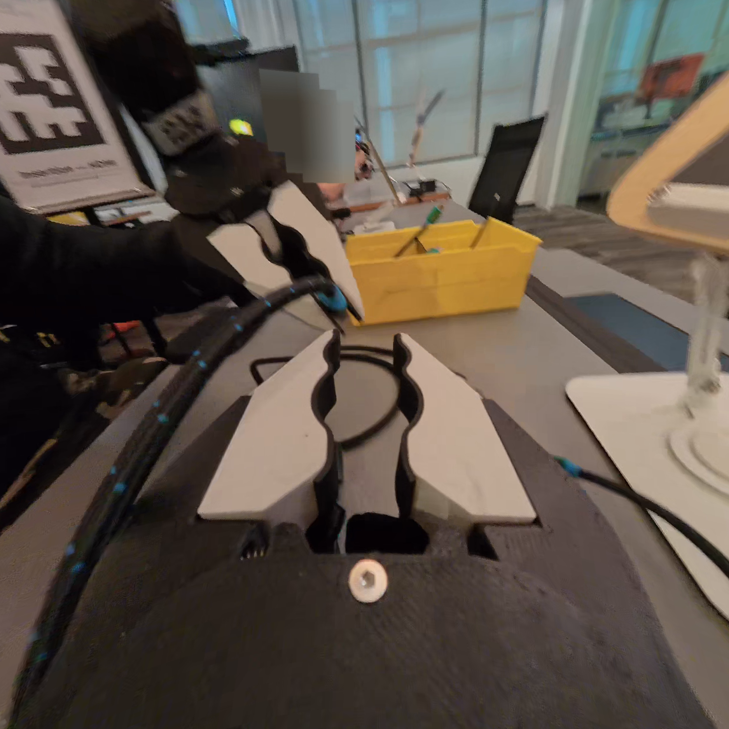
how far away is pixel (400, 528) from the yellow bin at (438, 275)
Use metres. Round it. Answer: ~0.3 metres.
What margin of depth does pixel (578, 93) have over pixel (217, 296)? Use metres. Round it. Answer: ~3.5 metres.
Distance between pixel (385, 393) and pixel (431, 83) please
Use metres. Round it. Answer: ~5.4 metres.
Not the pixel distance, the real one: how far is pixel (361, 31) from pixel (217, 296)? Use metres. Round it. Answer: ~5.4 metres.
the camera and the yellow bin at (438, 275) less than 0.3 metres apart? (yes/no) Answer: No.
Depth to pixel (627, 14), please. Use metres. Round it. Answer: ~3.5 metres.
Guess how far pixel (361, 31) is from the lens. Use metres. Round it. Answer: ~3.9 metres.
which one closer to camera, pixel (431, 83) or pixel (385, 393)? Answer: Pixel (385, 393).
